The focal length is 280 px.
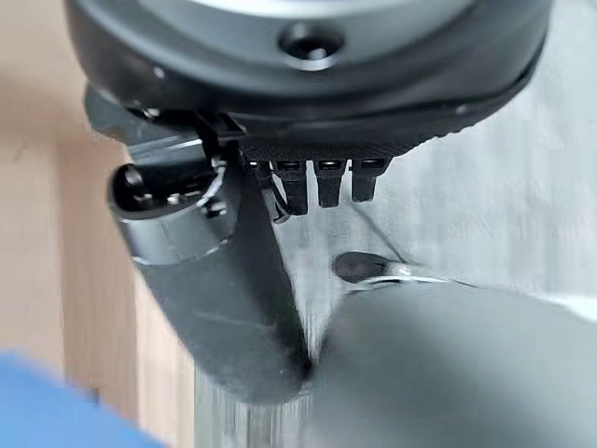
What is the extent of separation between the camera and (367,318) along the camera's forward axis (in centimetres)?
9.4

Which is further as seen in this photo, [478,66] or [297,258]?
[297,258]

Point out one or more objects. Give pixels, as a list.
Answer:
- folder [56,401]

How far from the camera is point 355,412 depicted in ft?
0.23

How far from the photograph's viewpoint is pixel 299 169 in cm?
10.0

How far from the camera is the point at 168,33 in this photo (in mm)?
38

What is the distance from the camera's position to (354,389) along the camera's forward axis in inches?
2.96

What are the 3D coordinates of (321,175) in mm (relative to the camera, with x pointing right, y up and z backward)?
(8, 21, -103)

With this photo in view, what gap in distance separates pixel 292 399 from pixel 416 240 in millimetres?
520

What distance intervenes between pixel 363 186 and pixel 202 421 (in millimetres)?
734

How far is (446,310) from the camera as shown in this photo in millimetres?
86

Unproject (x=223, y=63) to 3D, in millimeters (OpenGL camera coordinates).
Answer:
(-11, 25, -42)

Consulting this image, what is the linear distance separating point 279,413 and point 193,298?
0.69 m

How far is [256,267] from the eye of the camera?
6.6 centimetres

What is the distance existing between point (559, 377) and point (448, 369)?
22 mm

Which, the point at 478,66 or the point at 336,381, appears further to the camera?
the point at 336,381

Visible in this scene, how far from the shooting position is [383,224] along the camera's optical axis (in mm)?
567

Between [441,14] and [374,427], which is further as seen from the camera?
[374,427]
